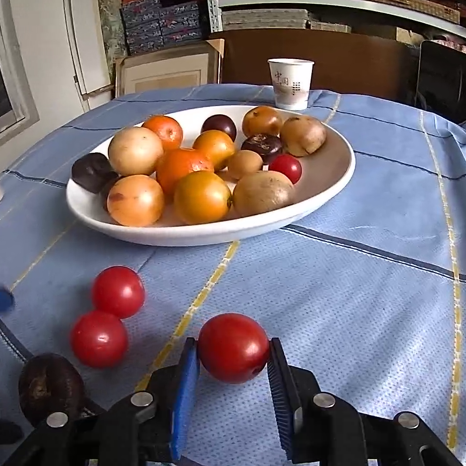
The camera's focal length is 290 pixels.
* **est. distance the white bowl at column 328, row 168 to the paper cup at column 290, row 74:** 24.6 cm.
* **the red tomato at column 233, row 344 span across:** 2.9 cm.
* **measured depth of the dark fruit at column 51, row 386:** 11.0 cm.
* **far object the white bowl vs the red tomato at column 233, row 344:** The white bowl.
